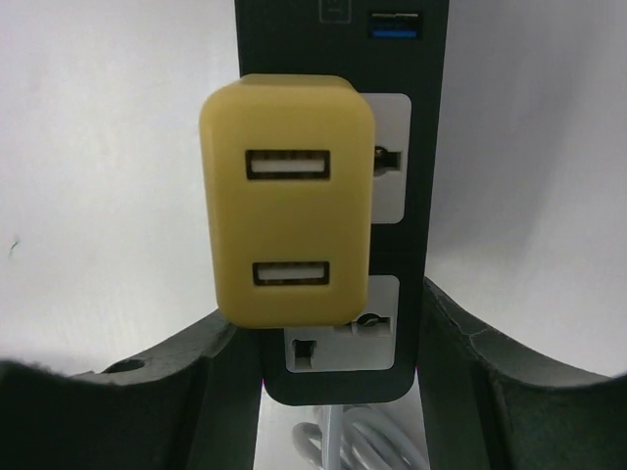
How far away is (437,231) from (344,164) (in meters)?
0.089

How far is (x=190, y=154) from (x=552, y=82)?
5.09 inches

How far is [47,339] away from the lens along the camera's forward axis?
0.805 ft

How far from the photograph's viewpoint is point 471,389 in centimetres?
6.8

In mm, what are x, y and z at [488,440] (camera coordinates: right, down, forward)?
(26, 31, 61)

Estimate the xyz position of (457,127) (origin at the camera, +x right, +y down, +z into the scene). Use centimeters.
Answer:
(4.8, -3.6, 13.8)

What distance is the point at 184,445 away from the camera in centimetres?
6.5

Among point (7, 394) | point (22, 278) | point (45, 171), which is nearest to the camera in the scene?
point (7, 394)

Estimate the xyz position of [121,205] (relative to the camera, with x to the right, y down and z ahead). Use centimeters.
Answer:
(-8.2, -1.3, 18.8)

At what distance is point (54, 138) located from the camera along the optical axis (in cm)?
18.2

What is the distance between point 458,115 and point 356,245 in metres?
0.076

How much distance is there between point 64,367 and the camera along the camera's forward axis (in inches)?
9.99

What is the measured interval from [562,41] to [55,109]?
7.26 inches

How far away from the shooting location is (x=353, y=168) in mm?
79

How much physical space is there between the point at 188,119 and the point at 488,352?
133 millimetres

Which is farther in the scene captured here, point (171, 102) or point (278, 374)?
point (171, 102)

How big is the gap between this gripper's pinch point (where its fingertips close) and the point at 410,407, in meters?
0.089

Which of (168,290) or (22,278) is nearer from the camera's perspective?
(168,290)

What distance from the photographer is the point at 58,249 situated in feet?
0.691

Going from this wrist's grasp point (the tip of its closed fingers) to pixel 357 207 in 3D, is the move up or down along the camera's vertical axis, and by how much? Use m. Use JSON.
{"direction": "up", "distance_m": 0.023}

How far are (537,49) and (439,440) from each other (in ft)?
0.371

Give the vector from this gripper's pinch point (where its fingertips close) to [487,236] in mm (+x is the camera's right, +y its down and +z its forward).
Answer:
(54, -17, 3)

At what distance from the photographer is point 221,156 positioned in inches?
3.02

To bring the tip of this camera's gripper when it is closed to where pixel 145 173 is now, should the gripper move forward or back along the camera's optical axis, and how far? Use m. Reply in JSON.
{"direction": "forward", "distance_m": 0.029}

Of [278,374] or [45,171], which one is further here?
[45,171]

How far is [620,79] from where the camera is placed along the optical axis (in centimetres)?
11.9

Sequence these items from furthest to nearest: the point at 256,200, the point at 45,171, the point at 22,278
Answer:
the point at 22,278 > the point at 45,171 > the point at 256,200
